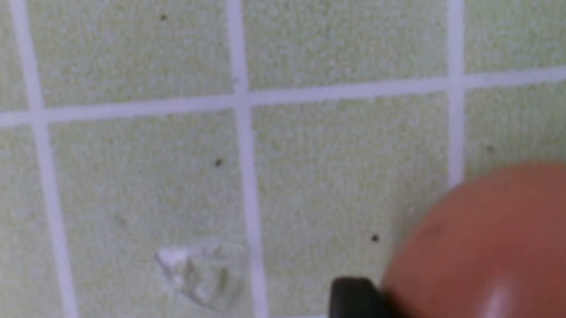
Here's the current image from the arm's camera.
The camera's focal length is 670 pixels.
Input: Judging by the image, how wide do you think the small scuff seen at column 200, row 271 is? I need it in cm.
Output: 1.7 cm.
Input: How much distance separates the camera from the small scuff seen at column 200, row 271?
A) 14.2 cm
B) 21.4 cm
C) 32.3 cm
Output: A)
